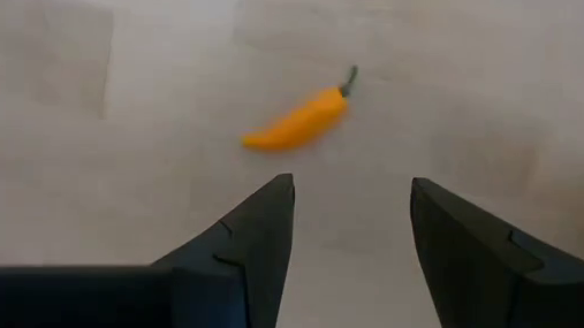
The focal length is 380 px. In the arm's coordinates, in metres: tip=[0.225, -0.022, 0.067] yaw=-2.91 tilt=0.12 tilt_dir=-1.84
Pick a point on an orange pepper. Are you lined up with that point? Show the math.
Orange pepper: pixel (300, 119)
Spot straight below the gripper: (334, 126)
Gap right in the picture ≈ -0.016 m
Gap up in the picture ≈ 0.006 m
Picture right, in the arm's axes = (cos(yaw), sin(yaw)) = (cos(-2.91), sin(-2.91)) = (-0.973, -0.230)
Picture up, in the arm's axes = (-sin(yaw), cos(yaw)) = (0.230, -0.973)
Move = gap right * picture right + gap up * picture up = -0.016 * (-0.973, -0.230) + 0.006 * (0.230, -0.973) = (0.017, -0.002) m
Target = tip + move = (0.225, -0.022) + (0.017, -0.002) = (0.242, -0.024) m
Distance to move = sqrt(0.017^2 + (-0.002)^2) = 0.017 m
Lined up (within 0.02 m)? 0.017 < 0.02, so yes
